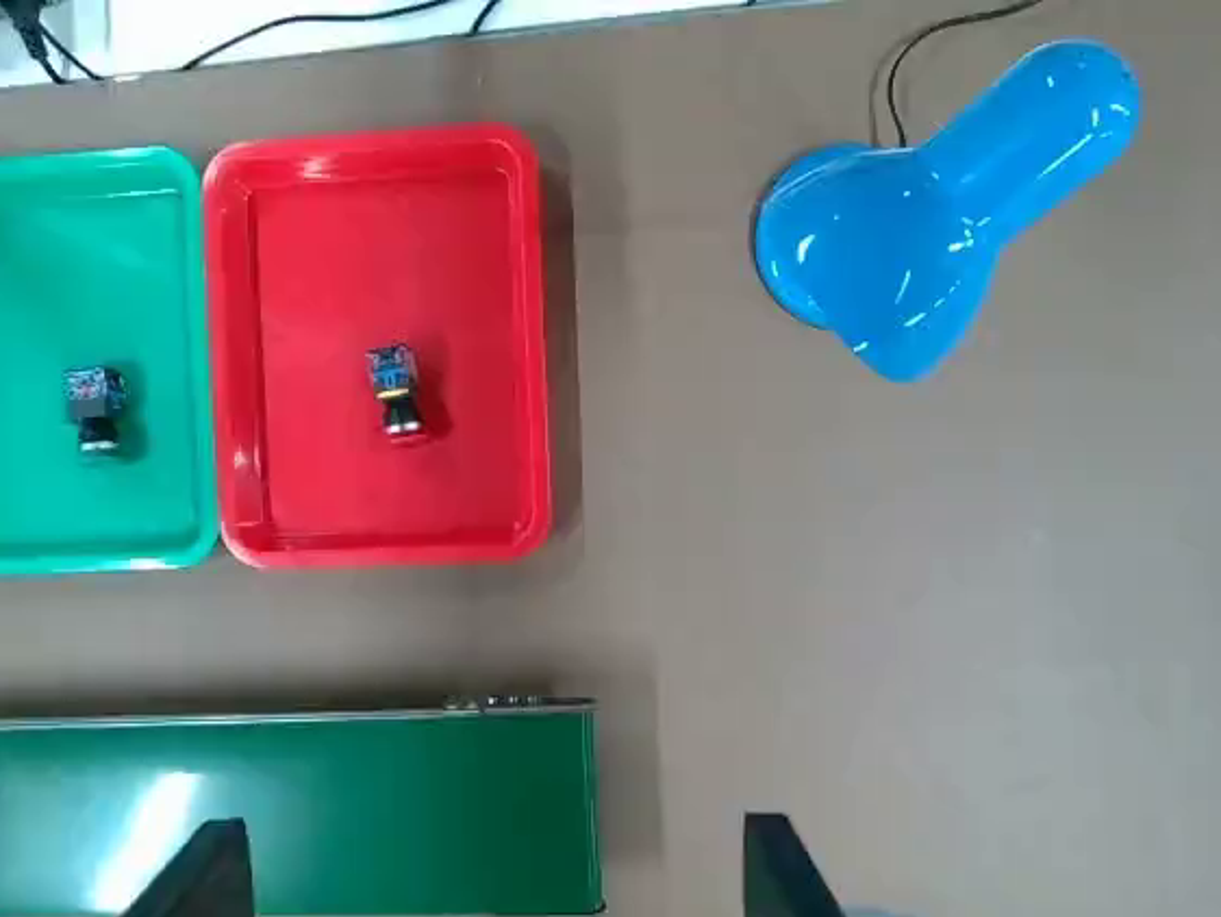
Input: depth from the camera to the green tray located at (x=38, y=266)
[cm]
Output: 69.4 cm or so.
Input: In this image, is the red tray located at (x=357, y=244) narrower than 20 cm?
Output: No
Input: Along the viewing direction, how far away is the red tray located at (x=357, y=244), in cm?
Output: 67.2 cm.
